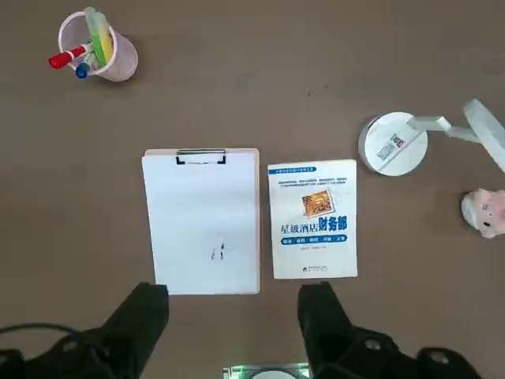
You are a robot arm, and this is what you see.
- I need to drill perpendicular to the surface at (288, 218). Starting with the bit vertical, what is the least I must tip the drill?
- Around 3 degrees
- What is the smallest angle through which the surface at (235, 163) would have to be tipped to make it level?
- Around 1 degree
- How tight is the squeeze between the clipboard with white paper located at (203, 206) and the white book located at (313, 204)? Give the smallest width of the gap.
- Around 0.02 m
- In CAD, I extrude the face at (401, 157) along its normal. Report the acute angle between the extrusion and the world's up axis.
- Around 3 degrees
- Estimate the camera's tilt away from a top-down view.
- Around 11 degrees
